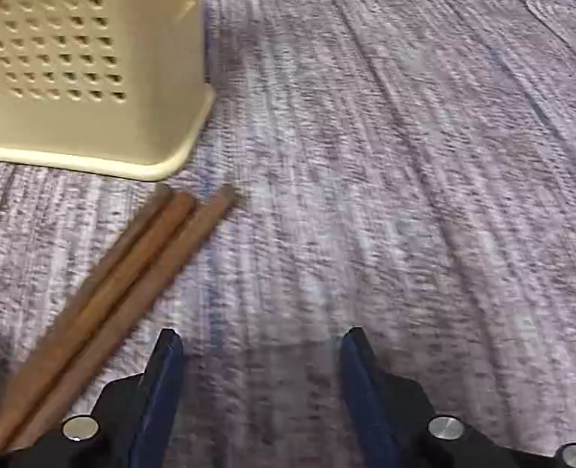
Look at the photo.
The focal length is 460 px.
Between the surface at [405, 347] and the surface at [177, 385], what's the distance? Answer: 67 millimeters
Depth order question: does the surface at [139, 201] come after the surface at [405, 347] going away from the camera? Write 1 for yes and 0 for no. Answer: 1
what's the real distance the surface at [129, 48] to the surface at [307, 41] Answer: 133 millimeters
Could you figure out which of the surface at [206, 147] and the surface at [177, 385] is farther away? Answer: The surface at [206, 147]
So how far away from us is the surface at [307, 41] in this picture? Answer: 236 millimeters
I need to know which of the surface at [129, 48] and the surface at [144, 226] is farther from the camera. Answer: The surface at [144, 226]
